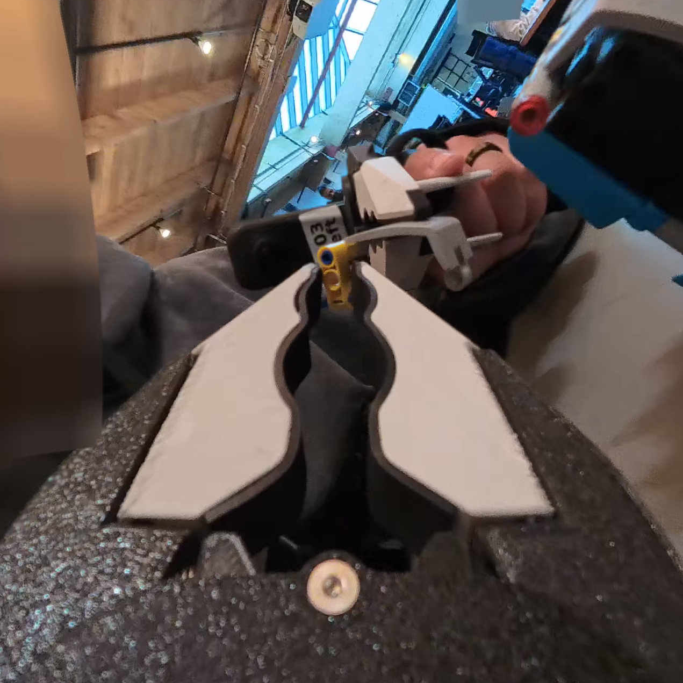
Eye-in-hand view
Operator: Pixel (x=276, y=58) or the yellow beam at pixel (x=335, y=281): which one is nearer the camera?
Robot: The yellow beam at pixel (x=335, y=281).
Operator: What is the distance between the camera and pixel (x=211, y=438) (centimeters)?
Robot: 7.6 centimeters.
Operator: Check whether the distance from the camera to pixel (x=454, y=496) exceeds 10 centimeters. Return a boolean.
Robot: False
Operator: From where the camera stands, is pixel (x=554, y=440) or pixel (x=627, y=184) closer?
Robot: Pixel (x=554, y=440).
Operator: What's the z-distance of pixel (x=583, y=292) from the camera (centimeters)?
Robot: 26.4 centimeters.
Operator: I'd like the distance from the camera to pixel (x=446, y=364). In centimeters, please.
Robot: 9.2 centimeters.
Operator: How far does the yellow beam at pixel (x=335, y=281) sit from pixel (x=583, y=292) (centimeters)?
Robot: 19.0 centimeters.
